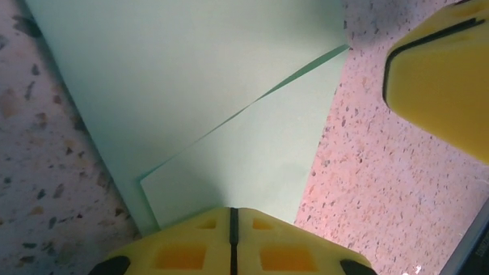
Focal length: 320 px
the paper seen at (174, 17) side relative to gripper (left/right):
left
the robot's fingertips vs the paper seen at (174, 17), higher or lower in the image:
lower
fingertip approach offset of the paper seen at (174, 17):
0.4 inches
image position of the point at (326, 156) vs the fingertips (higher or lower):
higher
